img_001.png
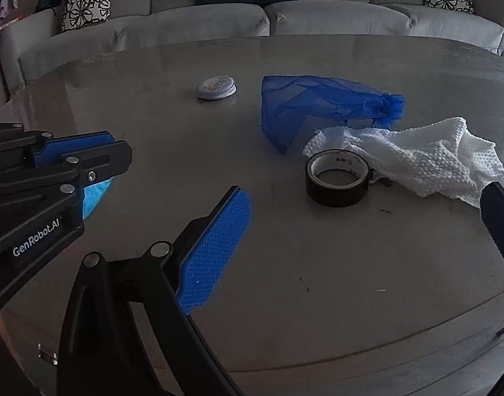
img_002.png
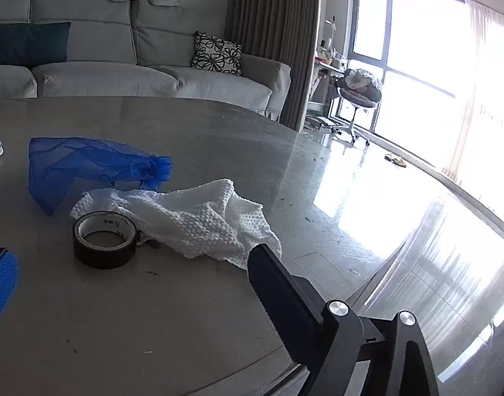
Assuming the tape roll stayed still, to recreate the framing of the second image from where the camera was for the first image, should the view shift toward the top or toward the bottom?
Toward the top.

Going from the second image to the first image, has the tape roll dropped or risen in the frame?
Risen.

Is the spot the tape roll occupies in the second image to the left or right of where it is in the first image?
Left.

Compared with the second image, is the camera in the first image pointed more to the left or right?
Left.

